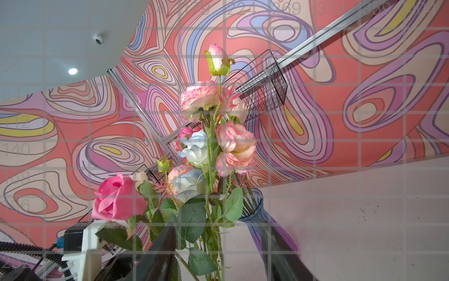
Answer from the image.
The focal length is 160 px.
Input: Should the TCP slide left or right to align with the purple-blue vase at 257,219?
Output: Right!
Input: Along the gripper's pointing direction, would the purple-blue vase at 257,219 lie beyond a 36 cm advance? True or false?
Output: false
